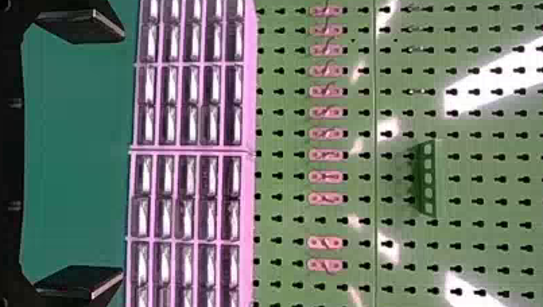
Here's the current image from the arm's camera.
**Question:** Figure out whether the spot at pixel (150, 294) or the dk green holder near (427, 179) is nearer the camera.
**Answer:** spot at pixel (150, 294)

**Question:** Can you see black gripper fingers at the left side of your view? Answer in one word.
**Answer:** yes

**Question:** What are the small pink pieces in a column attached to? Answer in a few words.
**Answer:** the green pegboard

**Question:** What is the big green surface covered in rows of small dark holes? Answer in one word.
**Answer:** pegboard

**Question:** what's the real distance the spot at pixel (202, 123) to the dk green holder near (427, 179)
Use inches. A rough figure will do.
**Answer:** 19

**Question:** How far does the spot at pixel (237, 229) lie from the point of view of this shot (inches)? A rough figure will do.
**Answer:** 20

